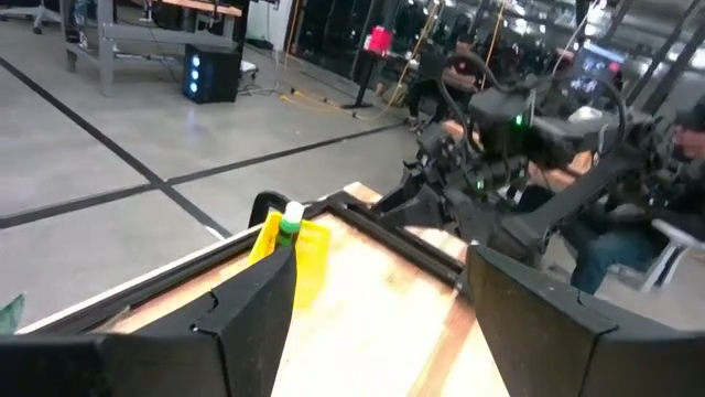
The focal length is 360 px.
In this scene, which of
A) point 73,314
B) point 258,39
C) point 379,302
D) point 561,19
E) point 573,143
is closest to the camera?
point 73,314

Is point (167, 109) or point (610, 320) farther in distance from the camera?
point (167, 109)

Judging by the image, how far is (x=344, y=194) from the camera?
2.695ft

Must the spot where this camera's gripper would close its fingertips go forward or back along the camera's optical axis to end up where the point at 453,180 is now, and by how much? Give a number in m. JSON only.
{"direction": "forward", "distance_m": 0.338}

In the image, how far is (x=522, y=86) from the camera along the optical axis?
42.9 centimetres

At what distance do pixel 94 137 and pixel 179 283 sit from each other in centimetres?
245.4

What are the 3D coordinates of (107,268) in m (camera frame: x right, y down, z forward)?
(-1.049, 0.282, 1.499)

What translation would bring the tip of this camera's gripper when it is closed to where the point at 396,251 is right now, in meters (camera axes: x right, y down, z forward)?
(0.073, 0.081, 0.610)

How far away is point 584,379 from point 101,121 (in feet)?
10.411

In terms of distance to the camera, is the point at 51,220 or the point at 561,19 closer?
the point at 51,220

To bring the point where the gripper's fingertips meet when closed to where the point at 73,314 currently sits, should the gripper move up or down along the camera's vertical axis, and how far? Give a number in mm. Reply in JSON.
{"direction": "down", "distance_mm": 106}

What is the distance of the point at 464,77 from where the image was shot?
391.1 centimetres

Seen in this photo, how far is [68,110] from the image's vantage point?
254.7 centimetres

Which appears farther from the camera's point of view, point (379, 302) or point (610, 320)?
point (379, 302)

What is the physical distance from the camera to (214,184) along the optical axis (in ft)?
7.544

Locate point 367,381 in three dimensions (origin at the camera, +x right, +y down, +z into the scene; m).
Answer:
(0.016, 0.228, 0.452)

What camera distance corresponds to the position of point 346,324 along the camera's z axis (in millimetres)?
523

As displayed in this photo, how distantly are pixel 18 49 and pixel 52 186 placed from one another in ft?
8.017

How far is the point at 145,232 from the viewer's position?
5.746 ft

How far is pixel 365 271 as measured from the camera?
0.640m

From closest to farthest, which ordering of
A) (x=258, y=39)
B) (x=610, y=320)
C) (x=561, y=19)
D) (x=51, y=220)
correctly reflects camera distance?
(x=610, y=320) → (x=51, y=220) → (x=561, y=19) → (x=258, y=39)

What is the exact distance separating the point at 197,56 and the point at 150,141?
116.8 centimetres

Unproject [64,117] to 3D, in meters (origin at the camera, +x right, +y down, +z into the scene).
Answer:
(-2.014, -0.586, 2.447)

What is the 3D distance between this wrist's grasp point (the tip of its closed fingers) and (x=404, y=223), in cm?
35.1

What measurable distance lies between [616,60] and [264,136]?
2875mm

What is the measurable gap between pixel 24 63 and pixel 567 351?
4.261 metres

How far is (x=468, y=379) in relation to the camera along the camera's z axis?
1.647ft
